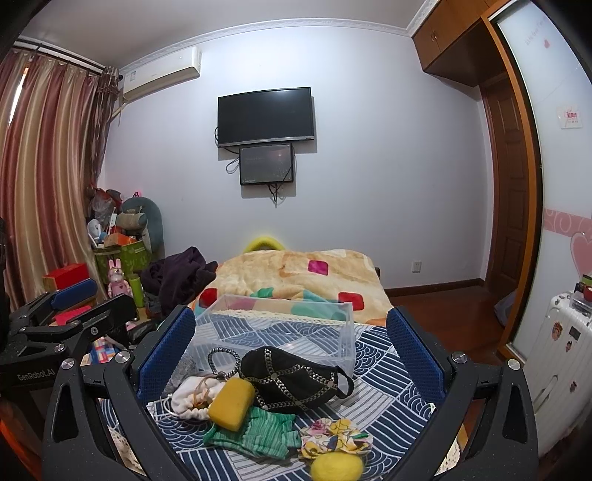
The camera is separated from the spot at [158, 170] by 167 cm.
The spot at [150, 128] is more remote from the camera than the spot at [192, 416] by 139 cm.
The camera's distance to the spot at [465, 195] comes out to 155 cm.
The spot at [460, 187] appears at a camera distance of 154 cm.
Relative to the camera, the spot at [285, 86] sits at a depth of 147 cm.
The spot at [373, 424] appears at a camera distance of 21 cm.
